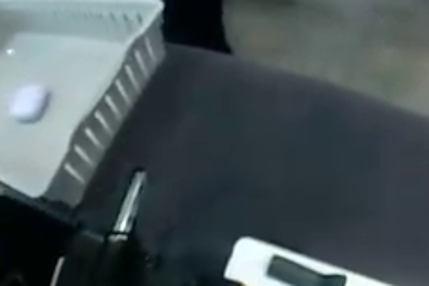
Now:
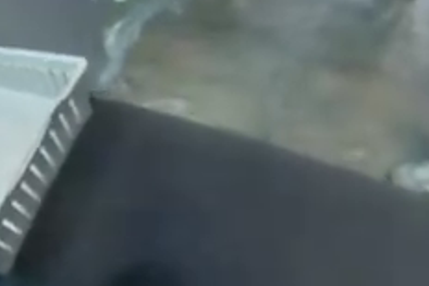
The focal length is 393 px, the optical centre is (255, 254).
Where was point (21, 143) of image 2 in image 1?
[95, 76]
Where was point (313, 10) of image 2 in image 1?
out of view
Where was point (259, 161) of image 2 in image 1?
[334, 101]
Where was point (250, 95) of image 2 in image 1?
[312, 66]
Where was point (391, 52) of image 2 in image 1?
out of view
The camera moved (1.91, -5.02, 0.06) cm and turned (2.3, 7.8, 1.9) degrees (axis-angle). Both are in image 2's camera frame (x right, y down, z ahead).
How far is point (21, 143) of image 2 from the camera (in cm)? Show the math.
Match in image 1: (95, 76)
Lens distortion: too large to triangulate
Depth ≈ 38.9 cm
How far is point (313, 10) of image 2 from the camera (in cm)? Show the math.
Match in image 1: out of view, so can't triangulate
Depth ≈ 131.6 cm
